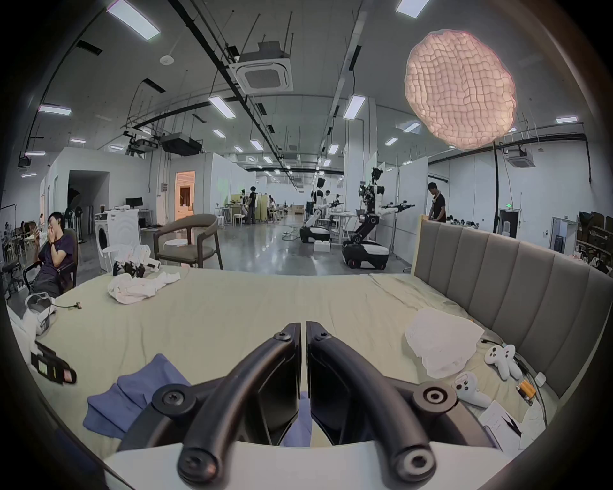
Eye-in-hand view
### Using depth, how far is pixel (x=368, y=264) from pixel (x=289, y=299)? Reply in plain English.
As the crow flies, pixel (x=368, y=264) to pixel (x=289, y=299) is 2.1 meters.

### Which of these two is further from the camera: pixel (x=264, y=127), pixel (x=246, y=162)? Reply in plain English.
Of pixel (x=264, y=127) and pixel (x=246, y=162), the more remote from the camera is pixel (x=246, y=162).

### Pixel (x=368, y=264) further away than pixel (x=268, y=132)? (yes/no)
no

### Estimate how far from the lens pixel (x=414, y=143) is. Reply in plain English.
Relative to the camera, pixel (x=414, y=143) sits at a depth of 6.3 meters.

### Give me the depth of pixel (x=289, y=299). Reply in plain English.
Looking through the camera, pixel (x=289, y=299) is about 0.7 meters away.

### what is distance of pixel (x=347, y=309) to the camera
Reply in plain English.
Pixel (x=347, y=309) has a depth from the camera of 0.7 meters.

